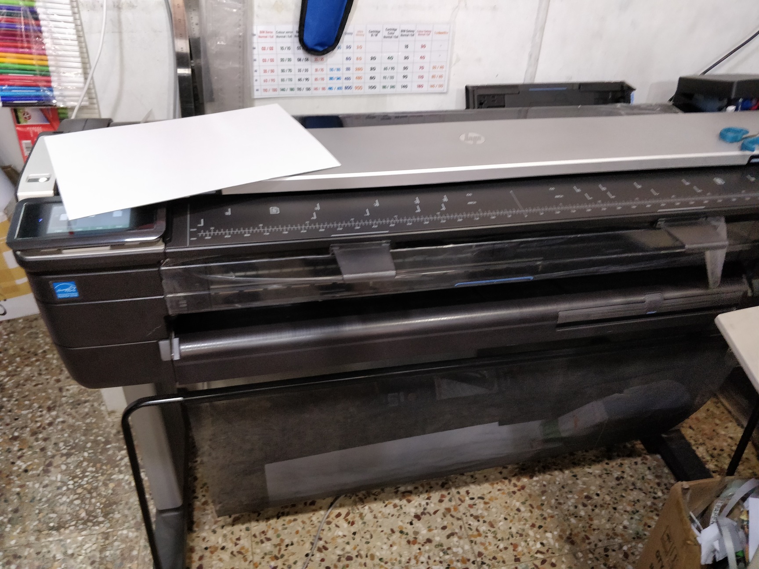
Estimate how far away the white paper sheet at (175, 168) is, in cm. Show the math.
Endpoints: (55, 179), (306, 129)
Physical size ~ 39.2 cm
Apparent size = sqrt((306 - 55)**2 + (179 - 129)**2) = 256 px
Focal length ~ 530 px
Distance = focal length * physical size / apparent size = 530 * 39.2 / 256 = 81.2 cm
